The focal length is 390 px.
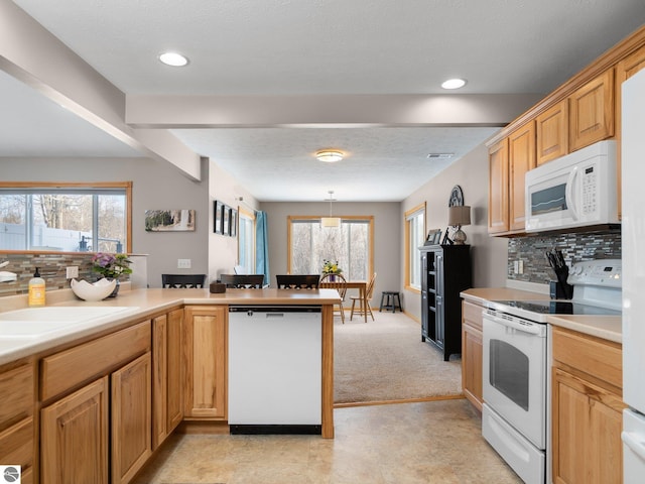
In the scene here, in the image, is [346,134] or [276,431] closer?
[276,431]

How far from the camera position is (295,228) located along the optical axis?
889cm

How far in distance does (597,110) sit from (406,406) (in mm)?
2354

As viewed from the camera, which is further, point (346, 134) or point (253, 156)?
point (253, 156)

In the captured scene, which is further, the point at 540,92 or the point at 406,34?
the point at 540,92

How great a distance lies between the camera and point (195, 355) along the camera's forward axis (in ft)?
8.38

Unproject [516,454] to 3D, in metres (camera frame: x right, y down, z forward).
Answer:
(1.02, 1.11, 2.07)

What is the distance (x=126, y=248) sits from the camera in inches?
194

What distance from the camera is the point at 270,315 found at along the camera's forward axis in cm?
253

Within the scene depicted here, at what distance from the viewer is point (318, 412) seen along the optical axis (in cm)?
253

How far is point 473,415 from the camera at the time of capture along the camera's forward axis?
2.90 meters

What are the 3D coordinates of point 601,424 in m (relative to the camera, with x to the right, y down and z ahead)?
(1.07, 0.70, 1.51)

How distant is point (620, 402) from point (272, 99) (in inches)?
108

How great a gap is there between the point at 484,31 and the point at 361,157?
2878 mm

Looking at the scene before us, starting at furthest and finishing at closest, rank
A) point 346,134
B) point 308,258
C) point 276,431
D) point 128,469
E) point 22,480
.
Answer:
point 308,258 → point 346,134 → point 276,431 → point 128,469 → point 22,480

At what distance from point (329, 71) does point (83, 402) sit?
89.3 inches

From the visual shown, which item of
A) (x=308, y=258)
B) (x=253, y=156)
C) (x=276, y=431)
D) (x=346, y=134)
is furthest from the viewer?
(x=308, y=258)

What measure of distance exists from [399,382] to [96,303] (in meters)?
2.59

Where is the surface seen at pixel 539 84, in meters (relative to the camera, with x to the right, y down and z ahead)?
(1.55, -1.13, 2.81)

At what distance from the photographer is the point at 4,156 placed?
4992 millimetres

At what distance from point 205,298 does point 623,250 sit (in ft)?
7.23

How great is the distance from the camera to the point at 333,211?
8.74m

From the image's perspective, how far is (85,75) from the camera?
251 centimetres
